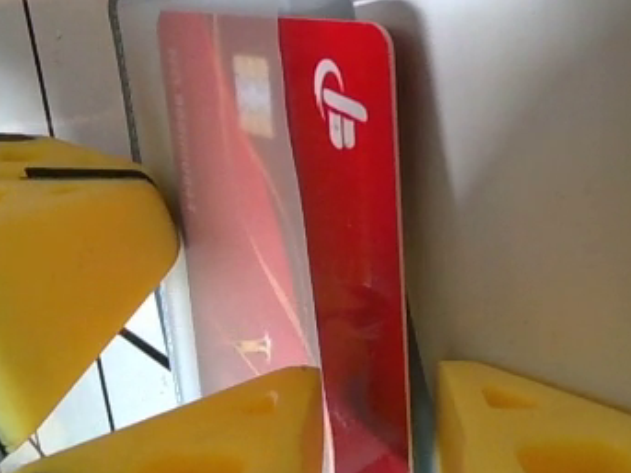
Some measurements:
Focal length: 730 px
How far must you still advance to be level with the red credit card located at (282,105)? Close to 2 centimetres.
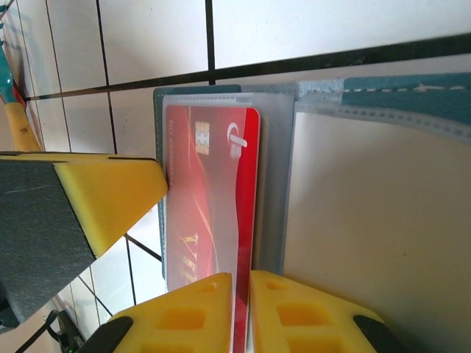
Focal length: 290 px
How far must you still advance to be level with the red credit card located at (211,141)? Close to 3 centimetres.
